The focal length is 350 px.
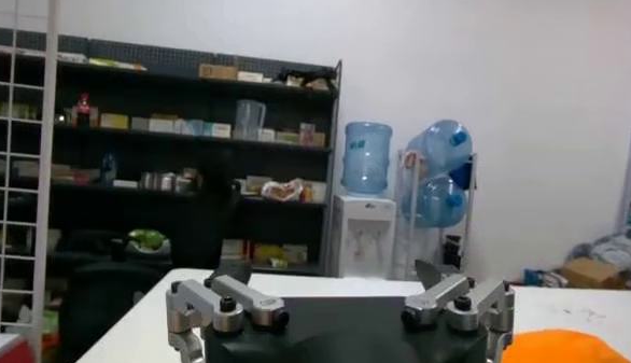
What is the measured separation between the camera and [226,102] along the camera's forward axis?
2.131 meters

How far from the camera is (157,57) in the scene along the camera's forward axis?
2075mm

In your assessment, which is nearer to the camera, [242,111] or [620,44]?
[242,111]

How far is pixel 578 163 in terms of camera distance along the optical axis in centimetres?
241.5

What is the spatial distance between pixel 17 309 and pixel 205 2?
1.900 metres

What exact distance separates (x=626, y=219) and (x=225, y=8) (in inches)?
118.96

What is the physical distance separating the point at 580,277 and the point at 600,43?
1561 mm

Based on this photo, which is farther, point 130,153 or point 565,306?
point 130,153

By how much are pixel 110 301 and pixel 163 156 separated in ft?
3.630

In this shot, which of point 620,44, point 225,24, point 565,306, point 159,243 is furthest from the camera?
point 620,44

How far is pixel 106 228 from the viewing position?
2019 millimetres

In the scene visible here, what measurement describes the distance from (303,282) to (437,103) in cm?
184.3

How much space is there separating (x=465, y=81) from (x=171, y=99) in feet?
6.059

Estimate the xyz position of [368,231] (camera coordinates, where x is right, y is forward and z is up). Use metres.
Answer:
(0.288, 1.918, -0.268)

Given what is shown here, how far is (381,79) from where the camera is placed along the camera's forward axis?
2226mm

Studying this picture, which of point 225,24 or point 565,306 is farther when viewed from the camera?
point 225,24

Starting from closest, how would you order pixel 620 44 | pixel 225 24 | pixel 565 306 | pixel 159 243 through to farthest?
pixel 565 306 → pixel 159 243 → pixel 225 24 → pixel 620 44

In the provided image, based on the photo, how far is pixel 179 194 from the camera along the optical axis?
186.8 cm

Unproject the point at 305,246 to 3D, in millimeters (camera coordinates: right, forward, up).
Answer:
(-63, 2154, -392)

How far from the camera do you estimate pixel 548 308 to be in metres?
0.753

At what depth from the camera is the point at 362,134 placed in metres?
1.954

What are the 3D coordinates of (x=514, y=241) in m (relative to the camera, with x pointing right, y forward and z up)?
(1.365, 2.412, -0.414)

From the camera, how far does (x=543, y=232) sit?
2.430 m
